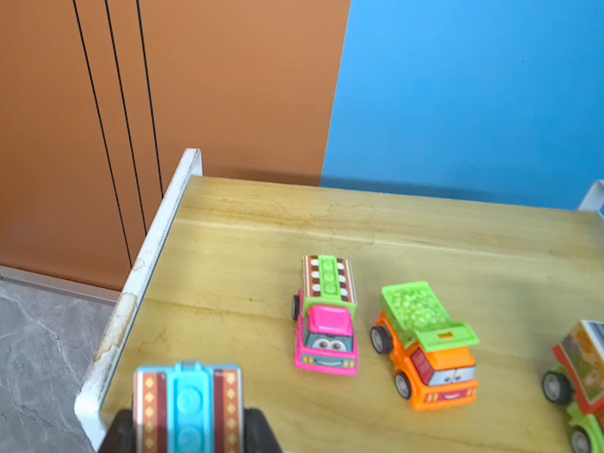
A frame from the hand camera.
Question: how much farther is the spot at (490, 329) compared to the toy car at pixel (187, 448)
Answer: 16.5 centimeters

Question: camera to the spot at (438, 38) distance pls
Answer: 37.5 centimeters

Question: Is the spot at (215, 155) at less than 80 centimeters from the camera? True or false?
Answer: true

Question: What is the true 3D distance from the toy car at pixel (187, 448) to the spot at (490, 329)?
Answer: 20.4 centimeters

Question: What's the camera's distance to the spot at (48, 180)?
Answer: 49.5 centimeters

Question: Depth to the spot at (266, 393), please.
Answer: 19.7 centimeters

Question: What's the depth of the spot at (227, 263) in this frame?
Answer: 25.2 centimeters

